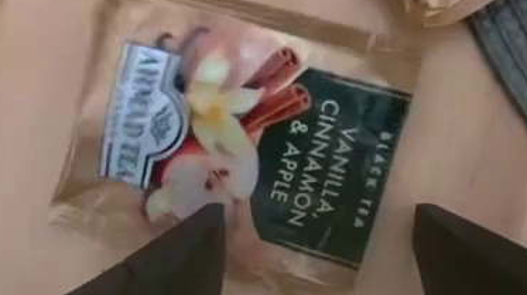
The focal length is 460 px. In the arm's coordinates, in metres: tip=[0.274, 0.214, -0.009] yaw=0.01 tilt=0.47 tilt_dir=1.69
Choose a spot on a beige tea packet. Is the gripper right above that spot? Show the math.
Beige tea packet: pixel (236, 150)
Spot straight below the gripper: (325, 222)
Gap right in the picture ≈ -0.021 m
Gap up in the picture ≈ 0.017 m
Picture right, in the arm's axes = (cos(yaw), sin(yaw)) = (cos(0.01), sin(0.01)) = (1.000, 0.010)
Picture up, in the arm's axes = (-sin(yaw), cos(yaw)) = (-0.010, 1.000)
Move = gap right × picture right + gap up × picture up = -0.021 × (1.000, 0.010) + 0.017 × (-0.010, 1.000) = (-0.021, 0.017) m
Goal = tip + move = (0.274, 0.214) + (-0.021, 0.017) = (0.253, 0.231) m
Distance to move = √((-0.021)² + 0.017²) = 0.027 m
Lined up (within 0.02 m)? 0.027 ≥ 0.02, so no
